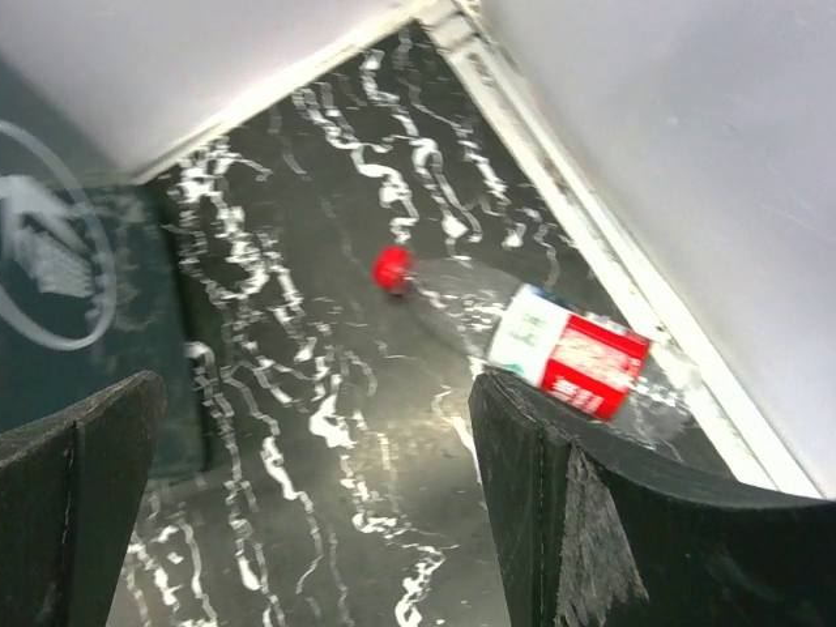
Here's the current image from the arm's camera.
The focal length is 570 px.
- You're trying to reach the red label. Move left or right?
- right
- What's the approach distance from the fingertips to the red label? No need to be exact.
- about 12 cm
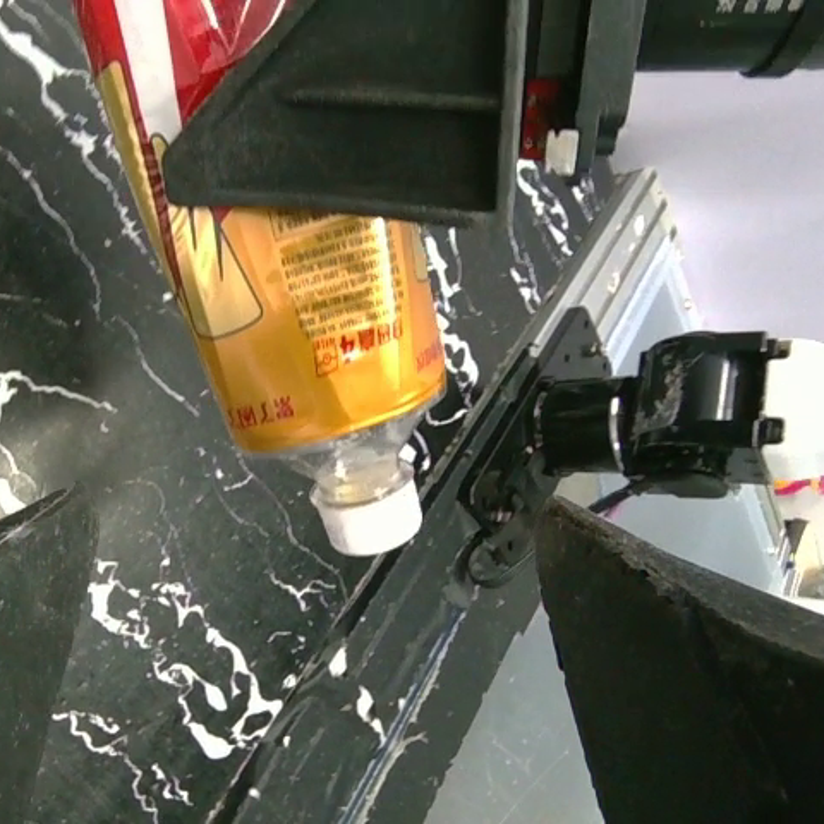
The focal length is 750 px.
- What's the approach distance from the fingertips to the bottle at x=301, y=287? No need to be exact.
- about 6 cm
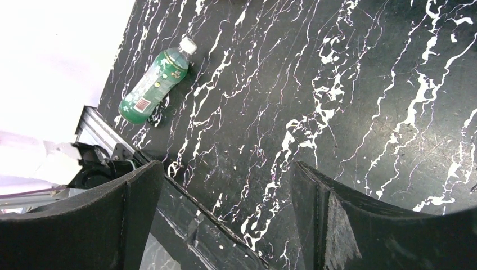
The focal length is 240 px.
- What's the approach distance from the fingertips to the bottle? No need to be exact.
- about 32 cm
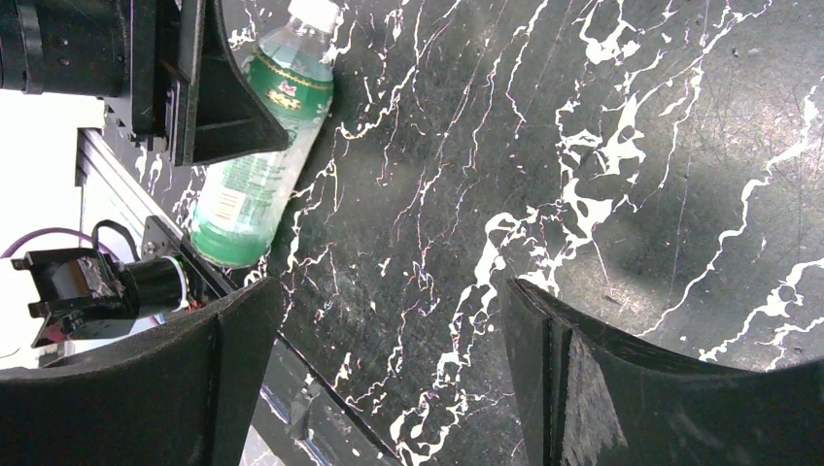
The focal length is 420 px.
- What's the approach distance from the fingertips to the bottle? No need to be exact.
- about 18 cm
